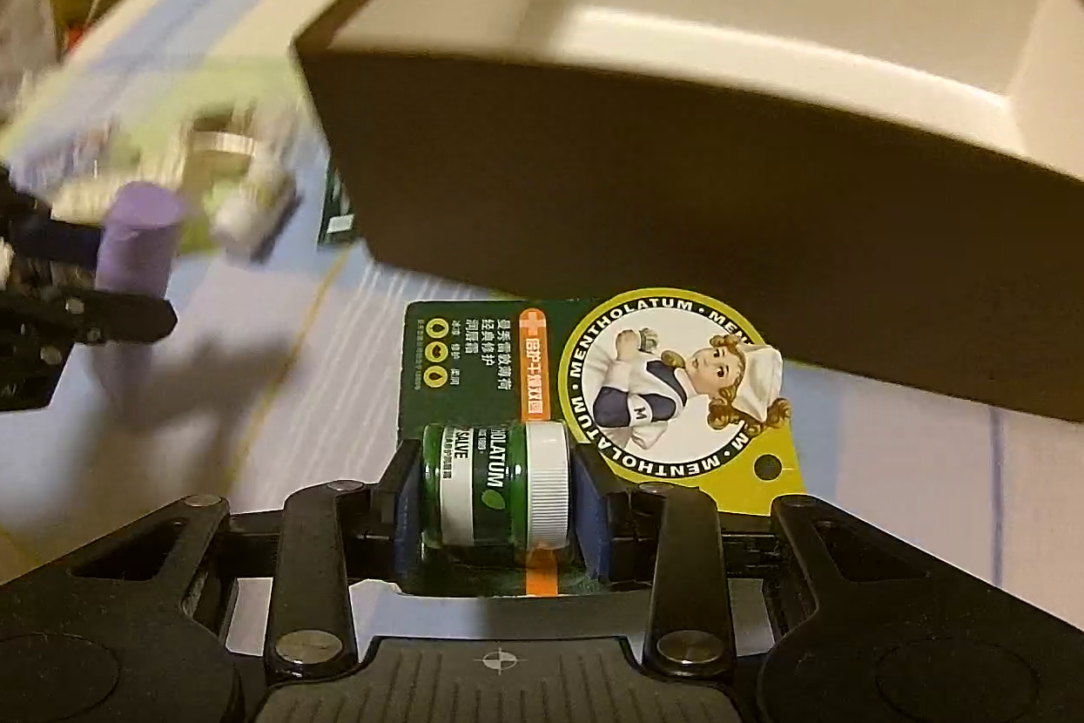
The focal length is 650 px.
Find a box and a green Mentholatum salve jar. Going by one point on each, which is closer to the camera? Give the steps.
Box: at (614, 87), depth ≈ 17.1 cm
Green Mentholatum salve jar: at (493, 484), depth ≈ 12.7 cm
Depths: 12.7 < 17.1
Closer: green Mentholatum salve jar
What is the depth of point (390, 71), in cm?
19.5
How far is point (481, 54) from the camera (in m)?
0.179
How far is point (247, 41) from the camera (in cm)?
44.7
